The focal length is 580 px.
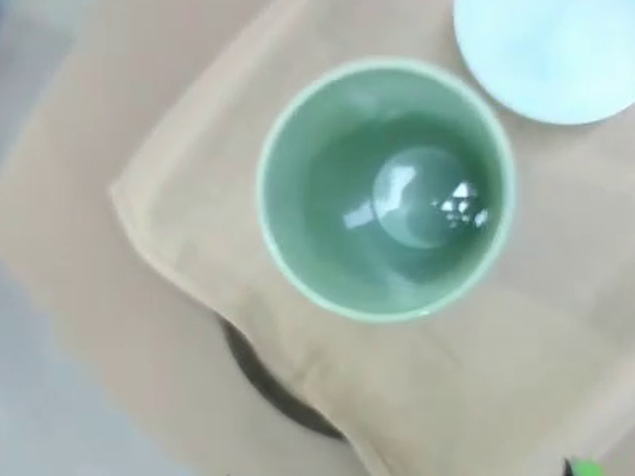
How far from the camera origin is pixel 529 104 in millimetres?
275

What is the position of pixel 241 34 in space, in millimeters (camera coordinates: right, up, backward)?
(-52, 136, -372)

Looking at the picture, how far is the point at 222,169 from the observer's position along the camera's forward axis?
14.21 inches

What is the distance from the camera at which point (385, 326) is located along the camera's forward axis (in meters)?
0.356

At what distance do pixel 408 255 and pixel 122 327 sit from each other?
216mm

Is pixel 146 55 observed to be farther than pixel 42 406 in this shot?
No

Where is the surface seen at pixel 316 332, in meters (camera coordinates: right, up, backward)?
(-0.001, -0.059, -0.365)

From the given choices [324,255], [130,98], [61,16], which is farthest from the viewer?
[61,16]

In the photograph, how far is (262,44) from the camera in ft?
1.208

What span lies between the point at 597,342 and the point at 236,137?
253mm

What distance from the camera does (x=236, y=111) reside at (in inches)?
13.89

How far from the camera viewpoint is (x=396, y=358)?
0.356m

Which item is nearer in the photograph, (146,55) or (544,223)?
(544,223)

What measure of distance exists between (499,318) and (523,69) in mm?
148

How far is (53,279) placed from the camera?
0.424 meters

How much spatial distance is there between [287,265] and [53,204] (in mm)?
297

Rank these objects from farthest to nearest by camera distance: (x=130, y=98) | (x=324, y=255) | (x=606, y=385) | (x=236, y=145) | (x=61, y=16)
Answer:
(x=61, y=16)
(x=130, y=98)
(x=236, y=145)
(x=606, y=385)
(x=324, y=255)

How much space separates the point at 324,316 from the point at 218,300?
0.068 m

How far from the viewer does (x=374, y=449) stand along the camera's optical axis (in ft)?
1.146

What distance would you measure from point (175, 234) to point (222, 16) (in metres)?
0.150

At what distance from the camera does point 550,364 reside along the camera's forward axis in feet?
1.085

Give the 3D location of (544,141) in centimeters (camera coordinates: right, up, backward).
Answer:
(13.2, 5.9, -32.3)
